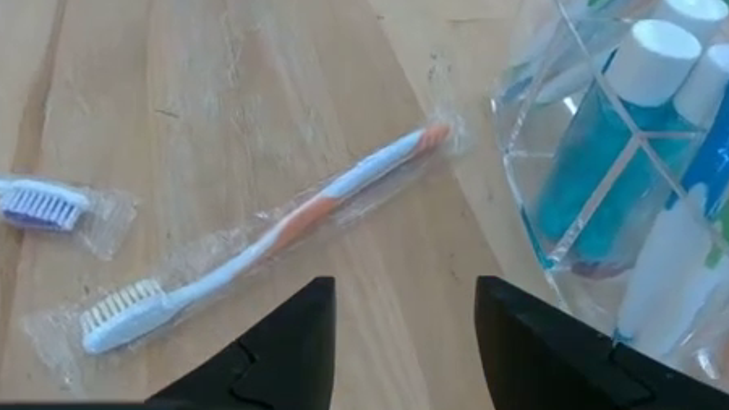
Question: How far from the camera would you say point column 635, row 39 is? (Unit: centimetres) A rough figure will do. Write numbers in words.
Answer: Seventeen centimetres

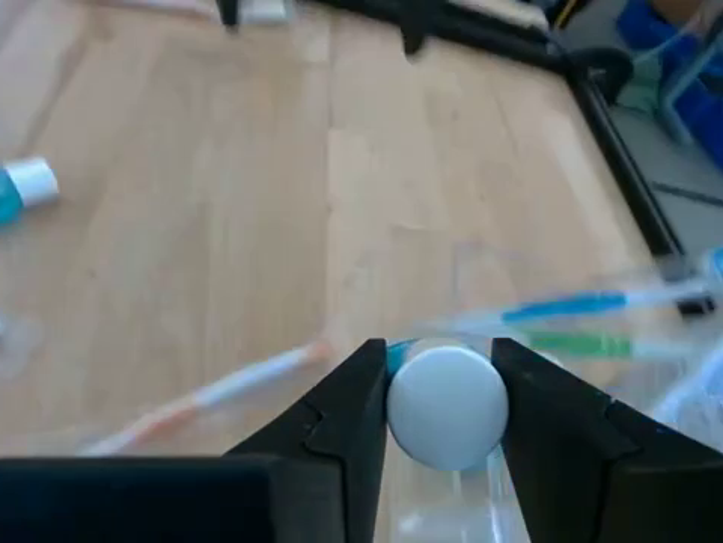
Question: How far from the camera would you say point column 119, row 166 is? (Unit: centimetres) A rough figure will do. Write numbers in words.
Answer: Thirty-two centimetres

